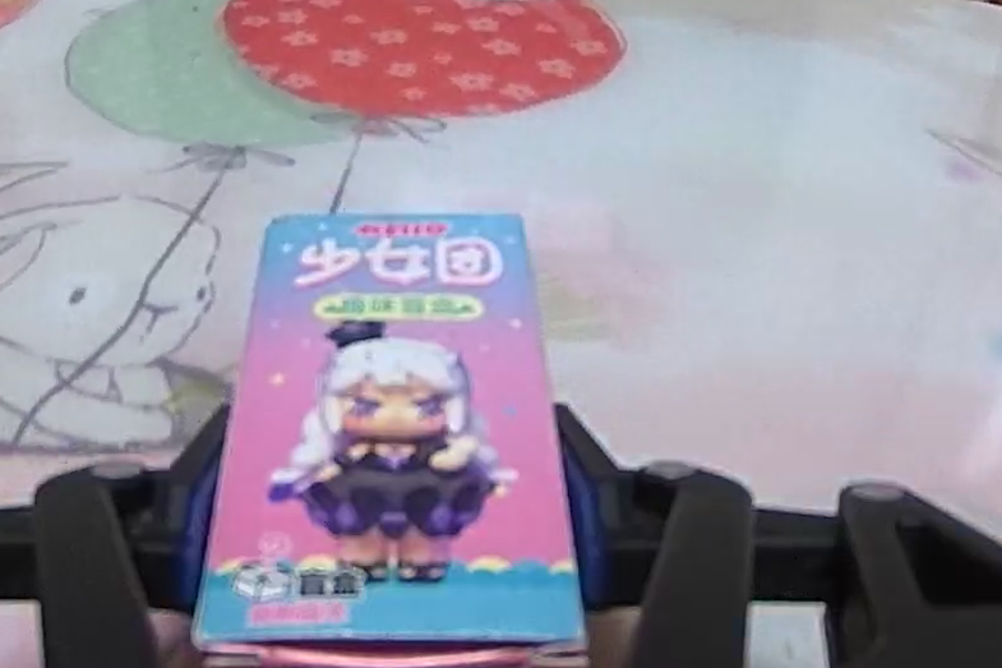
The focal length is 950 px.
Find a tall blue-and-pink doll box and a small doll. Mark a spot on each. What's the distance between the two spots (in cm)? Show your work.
Tall blue-and-pink doll box: pixel (393, 534), depth ~ 9.6 cm
Small doll: pixel (393, 470), depth ~ 10.3 cm
Gap across the image ~ 0.5 cm
Depth gap = 10.3 - 9.6 = 0.7 cm
Total distance = sqrt(gap across the image**2 + depth gap**2) = sqrt(0.5**2 + 0.7**2) = 0.9 cm
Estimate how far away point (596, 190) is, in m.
0.237
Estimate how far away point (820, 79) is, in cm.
29.2
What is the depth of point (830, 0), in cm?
35.0
